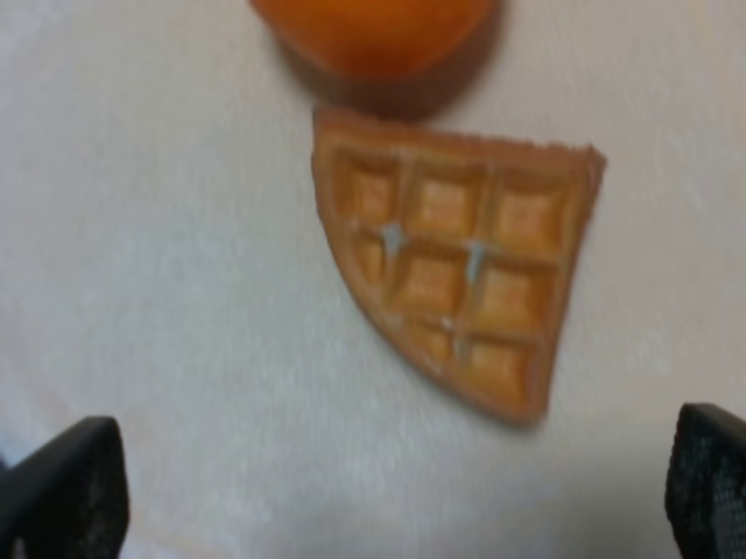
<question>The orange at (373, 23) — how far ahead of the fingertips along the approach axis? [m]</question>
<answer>Looks like 0.080 m.</answer>
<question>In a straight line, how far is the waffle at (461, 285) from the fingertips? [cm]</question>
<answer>8.3 cm.</answer>
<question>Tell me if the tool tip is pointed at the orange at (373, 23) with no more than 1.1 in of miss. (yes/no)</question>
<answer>no</answer>
